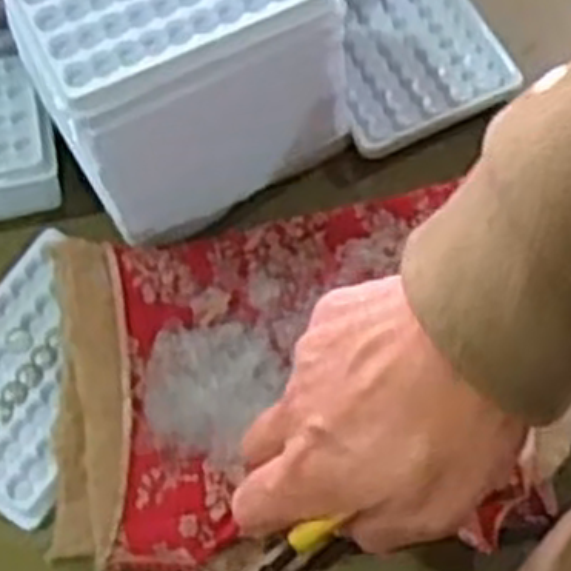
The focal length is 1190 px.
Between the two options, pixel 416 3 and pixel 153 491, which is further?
pixel 416 3

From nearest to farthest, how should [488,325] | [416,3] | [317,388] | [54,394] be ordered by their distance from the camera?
1. [488,325]
2. [317,388]
3. [54,394]
4. [416,3]

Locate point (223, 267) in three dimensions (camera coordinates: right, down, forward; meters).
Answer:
(-0.030, -0.009, 0.579)

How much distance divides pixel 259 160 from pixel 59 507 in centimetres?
19.3

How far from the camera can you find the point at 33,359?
57.3 centimetres

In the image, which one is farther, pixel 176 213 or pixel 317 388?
pixel 176 213

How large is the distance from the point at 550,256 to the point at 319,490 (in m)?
0.12

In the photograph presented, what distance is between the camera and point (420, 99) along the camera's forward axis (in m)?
0.62

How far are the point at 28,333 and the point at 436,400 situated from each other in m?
0.27

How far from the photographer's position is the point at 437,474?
380mm

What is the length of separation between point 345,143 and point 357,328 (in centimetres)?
23.0

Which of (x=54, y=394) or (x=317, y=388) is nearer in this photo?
(x=317, y=388)

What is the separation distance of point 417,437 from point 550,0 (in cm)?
109.2

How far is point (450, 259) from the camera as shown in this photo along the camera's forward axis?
366 millimetres

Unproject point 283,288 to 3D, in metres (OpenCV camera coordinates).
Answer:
(-0.001, 0.002, 0.579)

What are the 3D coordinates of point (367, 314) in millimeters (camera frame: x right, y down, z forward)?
(28, 10, 406)

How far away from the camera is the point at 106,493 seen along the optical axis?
52.9 cm

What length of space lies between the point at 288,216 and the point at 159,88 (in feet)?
0.39

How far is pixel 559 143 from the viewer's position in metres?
0.34

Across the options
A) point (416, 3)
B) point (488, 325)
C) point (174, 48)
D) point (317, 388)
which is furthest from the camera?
point (416, 3)

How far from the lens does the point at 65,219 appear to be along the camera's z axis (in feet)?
2.01

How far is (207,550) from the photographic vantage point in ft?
1.73

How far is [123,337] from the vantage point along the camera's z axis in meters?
0.55
